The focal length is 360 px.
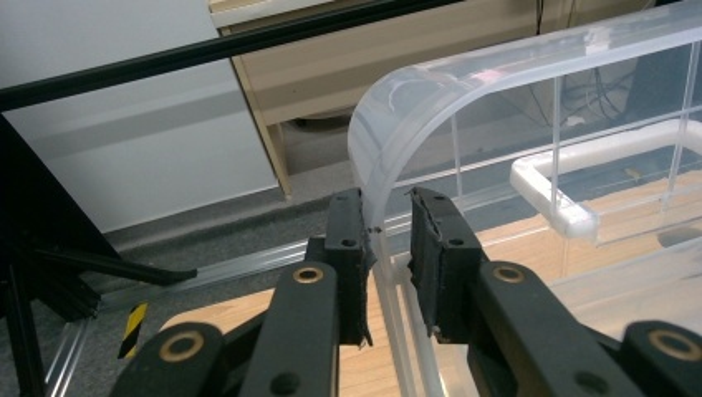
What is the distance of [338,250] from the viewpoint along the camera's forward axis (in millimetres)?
81

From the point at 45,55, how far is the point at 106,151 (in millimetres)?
311

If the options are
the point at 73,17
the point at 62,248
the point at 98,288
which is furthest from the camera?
the point at 98,288

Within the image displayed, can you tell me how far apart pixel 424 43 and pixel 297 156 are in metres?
0.76

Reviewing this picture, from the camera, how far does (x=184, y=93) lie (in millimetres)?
1136

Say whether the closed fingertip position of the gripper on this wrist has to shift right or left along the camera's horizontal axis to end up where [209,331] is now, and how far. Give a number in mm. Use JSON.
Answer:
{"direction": "left", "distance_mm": 34}

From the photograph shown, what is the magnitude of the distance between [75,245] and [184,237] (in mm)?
364

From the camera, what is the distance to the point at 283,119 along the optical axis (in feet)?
4.25

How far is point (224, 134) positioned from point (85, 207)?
0.59 meters

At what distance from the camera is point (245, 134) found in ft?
4.16

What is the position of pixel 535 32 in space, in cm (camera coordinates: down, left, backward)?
(-60.5, -67.2, -130.2)

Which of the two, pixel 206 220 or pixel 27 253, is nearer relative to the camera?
pixel 27 253

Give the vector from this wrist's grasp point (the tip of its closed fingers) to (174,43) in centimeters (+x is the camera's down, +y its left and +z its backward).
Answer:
(-46.3, 53.3, -94.3)

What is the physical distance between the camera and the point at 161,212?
4.537 ft

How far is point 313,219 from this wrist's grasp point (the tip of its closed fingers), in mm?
1258

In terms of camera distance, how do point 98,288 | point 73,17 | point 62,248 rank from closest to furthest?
point 73,17 → point 62,248 → point 98,288

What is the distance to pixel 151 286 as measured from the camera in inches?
48.07

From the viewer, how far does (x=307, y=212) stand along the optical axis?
1.40 meters

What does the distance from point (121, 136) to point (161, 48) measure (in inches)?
12.97

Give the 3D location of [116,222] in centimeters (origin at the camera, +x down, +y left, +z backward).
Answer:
(9.5, 90.0, -136.7)

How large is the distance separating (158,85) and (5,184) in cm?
46.9

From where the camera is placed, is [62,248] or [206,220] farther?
[206,220]

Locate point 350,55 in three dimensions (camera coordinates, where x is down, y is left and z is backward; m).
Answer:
(-0.478, 0.005, -1.206)

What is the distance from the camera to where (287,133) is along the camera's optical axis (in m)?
1.88

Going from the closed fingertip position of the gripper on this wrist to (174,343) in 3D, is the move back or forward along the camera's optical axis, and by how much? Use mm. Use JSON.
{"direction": "back", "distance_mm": 55}

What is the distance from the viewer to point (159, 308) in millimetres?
1149

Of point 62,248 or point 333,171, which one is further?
point 333,171
